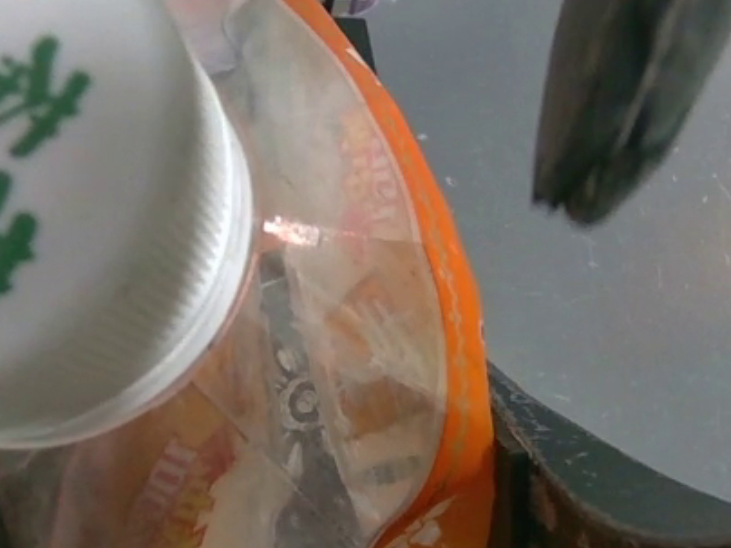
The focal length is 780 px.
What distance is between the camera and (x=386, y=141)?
9.4cm

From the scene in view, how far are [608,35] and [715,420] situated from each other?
372mm

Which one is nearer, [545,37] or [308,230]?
[308,230]

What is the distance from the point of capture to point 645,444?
483 millimetres

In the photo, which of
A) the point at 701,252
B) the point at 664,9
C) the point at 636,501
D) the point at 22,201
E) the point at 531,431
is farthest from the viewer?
the point at 701,252

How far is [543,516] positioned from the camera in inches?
2.93

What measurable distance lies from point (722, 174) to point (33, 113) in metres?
0.601

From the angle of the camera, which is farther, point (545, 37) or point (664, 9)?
point (545, 37)

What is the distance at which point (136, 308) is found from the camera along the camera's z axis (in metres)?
0.055

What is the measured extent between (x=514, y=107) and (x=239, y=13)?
0.455 m

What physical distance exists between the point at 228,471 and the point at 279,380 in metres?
0.011

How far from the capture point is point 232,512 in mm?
83

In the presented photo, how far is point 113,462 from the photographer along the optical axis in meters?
0.083

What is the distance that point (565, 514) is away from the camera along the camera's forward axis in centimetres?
6.9

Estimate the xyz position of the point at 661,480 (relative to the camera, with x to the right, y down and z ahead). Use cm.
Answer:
(3.0, 2.1, 8.2)

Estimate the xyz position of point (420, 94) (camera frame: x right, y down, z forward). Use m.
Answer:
(0.035, -0.116, 0.506)

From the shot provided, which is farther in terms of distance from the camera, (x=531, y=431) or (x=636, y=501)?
(x=531, y=431)

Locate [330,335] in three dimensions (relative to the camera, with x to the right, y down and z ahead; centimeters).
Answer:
(-0.4, 0.7, 8.6)

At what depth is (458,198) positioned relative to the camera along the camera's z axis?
0.490 metres

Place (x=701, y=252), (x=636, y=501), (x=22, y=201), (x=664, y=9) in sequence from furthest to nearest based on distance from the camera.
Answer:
(x=701, y=252)
(x=664, y=9)
(x=636, y=501)
(x=22, y=201)

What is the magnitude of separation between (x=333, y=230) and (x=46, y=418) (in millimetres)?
40

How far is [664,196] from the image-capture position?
0.552 meters
